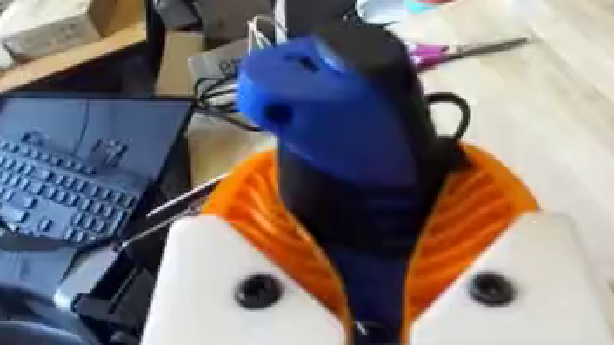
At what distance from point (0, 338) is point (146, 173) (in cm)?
28.4

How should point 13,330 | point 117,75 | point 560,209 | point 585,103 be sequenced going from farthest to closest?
1. point 117,75
2. point 585,103
3. point 560,209
4. point 13,330

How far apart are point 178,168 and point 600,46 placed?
1.848 ft

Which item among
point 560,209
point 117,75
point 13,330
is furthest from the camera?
point 117,75

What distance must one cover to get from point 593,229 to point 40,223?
1.988 feet

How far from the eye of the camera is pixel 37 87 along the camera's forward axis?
48.78 inches

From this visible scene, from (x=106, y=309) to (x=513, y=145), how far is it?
460 millimetres

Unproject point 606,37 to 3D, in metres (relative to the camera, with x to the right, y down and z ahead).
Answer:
(0.382, -0.171, 0.773)

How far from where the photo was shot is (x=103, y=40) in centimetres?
127.6

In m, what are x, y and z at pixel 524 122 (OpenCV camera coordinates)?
(0.249, -0.056, 0.710)

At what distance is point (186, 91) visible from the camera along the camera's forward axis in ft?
3.367

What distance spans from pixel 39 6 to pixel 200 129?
2.141 feet

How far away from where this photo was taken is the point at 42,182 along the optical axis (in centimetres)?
80.8

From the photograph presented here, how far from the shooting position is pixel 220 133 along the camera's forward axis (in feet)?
2.869

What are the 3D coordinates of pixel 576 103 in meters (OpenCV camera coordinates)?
(0.311, -0.079, 0.708)

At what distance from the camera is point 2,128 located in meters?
0.920

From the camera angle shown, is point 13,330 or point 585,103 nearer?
point 13,330

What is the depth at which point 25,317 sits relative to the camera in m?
0.508

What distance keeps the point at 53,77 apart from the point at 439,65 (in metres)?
0.765

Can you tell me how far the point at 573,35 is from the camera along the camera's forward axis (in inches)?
31.29

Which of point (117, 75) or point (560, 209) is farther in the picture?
point (117, 75)

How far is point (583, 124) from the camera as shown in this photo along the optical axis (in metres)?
0.681
